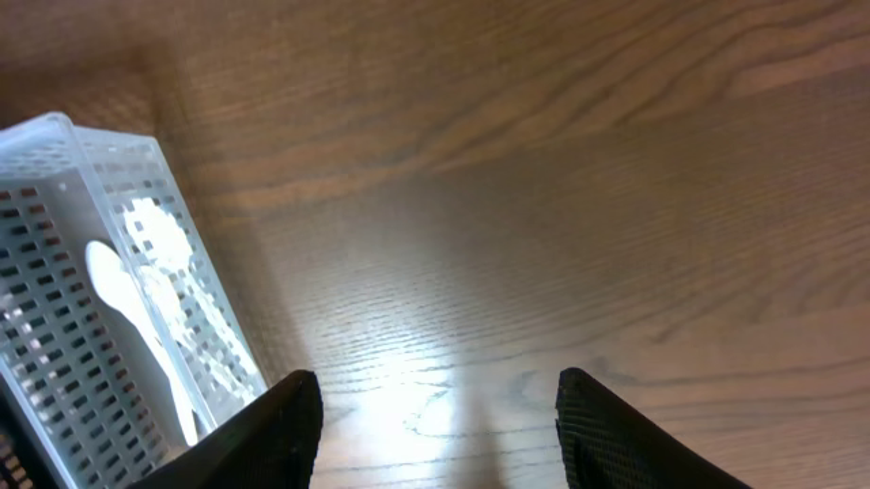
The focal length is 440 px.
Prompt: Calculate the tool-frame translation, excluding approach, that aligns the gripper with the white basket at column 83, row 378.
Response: left by 27.0 cm, down by 16.5 cm

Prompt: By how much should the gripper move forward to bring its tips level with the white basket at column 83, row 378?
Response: 19.0 cm

